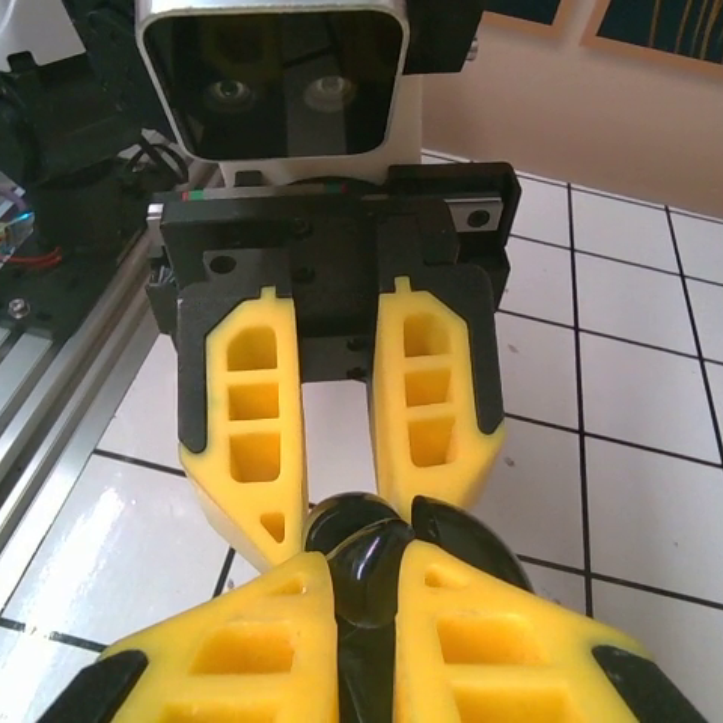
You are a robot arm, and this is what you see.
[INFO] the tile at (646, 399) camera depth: 43.1 cm
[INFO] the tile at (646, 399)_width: 9.4 cm
